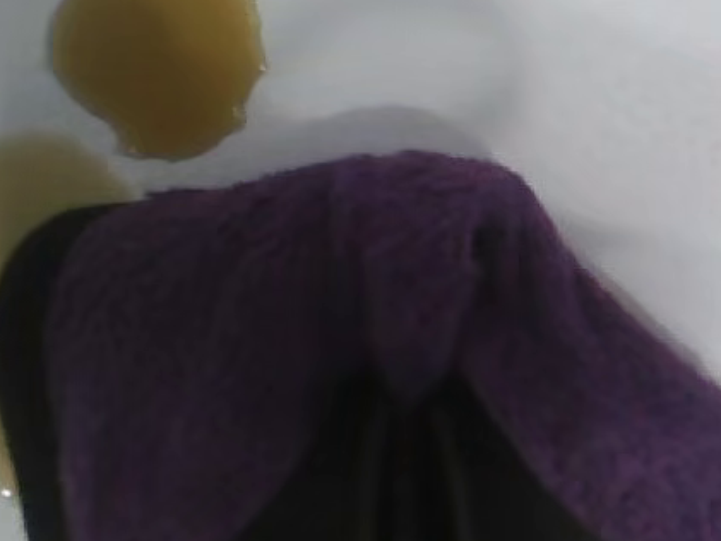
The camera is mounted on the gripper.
Input: Find the depth of the spot at pixel (x=293, y=307).
Output: about 5.0 inches
Input: Calculate the distance from the spot at pixel (x=293, y=307) to the spot at pixel (x=410, y=319).
Output: about 0.7 inches
Input: i need the depth for the spot at pixel (x=468, y=132)
Output: about 5.1 inches
